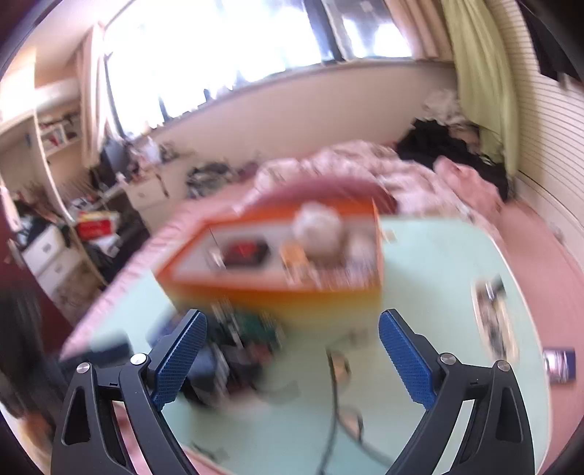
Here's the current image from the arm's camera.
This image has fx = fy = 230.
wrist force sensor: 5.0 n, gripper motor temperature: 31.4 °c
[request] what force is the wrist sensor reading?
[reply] 5.0 n
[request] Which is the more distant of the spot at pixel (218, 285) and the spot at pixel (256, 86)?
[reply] spot at pixel (256, 86)
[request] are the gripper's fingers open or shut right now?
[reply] they're open
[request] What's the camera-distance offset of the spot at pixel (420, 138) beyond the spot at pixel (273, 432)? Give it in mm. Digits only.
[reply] 784
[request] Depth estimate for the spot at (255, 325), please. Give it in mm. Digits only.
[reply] 183
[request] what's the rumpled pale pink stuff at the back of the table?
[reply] it looks like a crumpled piece of soft fabric, maybe a blanket or some clothing.
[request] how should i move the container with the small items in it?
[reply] keep it level and lift it slowly so the things inside don't tip or spill out.
